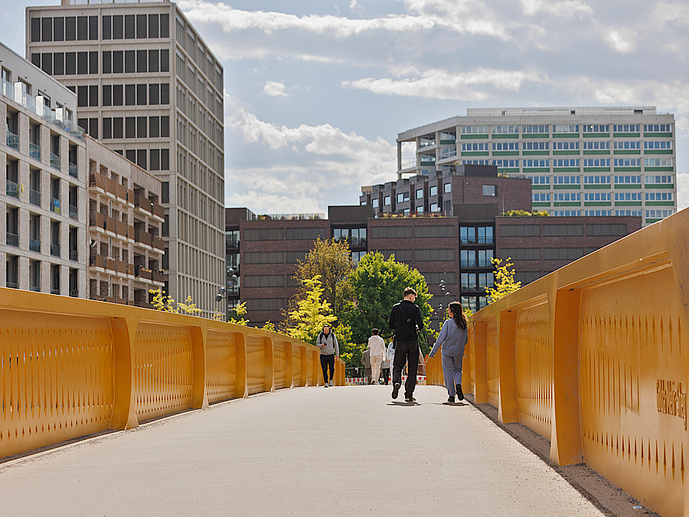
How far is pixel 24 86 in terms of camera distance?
5822 cm

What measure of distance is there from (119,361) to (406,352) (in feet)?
19.7

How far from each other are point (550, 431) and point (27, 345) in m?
4.18

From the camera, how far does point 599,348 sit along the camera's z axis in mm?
5484

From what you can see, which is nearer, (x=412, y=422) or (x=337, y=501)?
(x=337, y=501)

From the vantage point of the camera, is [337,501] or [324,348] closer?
[337,501]

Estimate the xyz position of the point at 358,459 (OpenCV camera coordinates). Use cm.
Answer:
(10, 144, 634)

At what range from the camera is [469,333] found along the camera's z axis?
14.0 m

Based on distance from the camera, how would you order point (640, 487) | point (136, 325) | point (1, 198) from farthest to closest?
point (1, 198), point (136, 325), point (640, 487)

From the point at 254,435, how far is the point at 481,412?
385 centimetres

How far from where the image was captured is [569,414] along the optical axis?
6.10 meters

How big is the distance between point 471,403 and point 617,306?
8056 mm

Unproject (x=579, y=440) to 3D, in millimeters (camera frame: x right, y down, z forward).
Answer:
(1602, 1238, 6047)

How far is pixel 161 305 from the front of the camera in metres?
75.3

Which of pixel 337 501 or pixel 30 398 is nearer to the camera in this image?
pixel 337 501

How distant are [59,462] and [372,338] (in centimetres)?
2727

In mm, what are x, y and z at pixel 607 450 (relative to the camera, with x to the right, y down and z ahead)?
(1569, 1146, 5285)

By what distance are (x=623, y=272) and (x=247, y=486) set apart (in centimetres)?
249

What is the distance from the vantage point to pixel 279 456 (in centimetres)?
653

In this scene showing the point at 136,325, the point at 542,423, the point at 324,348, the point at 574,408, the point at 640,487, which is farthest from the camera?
the point at 324,348

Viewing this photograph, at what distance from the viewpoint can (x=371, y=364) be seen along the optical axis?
33750mm

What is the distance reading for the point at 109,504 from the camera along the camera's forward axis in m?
4.84

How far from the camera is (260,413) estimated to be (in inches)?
430
